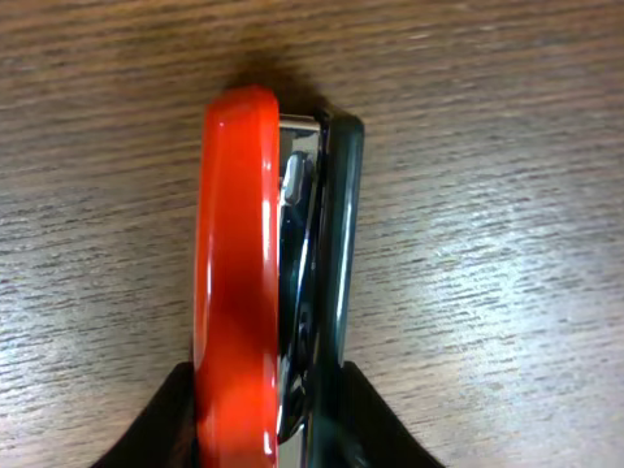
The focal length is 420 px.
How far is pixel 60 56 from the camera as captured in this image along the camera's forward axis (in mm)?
67

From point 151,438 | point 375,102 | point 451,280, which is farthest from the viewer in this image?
point 451,280

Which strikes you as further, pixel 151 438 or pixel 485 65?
pixel 485 65

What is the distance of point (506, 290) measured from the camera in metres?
0.104

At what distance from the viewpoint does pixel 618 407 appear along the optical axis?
129 millimetres

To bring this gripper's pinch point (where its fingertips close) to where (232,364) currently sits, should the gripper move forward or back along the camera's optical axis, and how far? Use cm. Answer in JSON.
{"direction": "back", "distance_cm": 2.5}

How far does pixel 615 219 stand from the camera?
0.101 m

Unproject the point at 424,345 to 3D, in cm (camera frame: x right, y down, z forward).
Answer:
(2.8, 2.8, 10.7)

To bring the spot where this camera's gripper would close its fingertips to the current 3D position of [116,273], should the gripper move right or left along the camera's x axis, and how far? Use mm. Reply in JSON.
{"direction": "left", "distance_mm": 31}

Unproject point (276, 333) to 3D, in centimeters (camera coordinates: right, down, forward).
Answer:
(-0.6, 1.7, 7.1)

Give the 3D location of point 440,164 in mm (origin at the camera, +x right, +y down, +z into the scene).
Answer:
(26, -14, 88)

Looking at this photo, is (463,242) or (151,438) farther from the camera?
(463,242)

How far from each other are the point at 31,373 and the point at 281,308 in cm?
6.3

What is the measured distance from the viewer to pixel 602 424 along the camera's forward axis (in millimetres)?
132

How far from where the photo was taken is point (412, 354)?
108mm

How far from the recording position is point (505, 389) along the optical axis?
0.389ft

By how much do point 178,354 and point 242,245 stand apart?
44mm

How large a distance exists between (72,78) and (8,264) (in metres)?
0.040

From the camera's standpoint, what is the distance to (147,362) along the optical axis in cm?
9.5

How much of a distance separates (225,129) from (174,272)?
3.7 cm

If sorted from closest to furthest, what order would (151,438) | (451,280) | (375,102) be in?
(151,438), (375,102), (451,280)

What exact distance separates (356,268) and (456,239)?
0.023 meters

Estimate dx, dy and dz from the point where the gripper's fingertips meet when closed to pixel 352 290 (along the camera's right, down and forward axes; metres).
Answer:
(0.019, -0.021, 0.002)

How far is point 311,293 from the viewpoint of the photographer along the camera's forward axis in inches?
3.11

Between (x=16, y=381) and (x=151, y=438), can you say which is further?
(x=16, y=381)

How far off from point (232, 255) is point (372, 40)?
45 millimetres

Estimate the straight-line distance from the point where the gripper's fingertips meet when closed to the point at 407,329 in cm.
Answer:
3.6
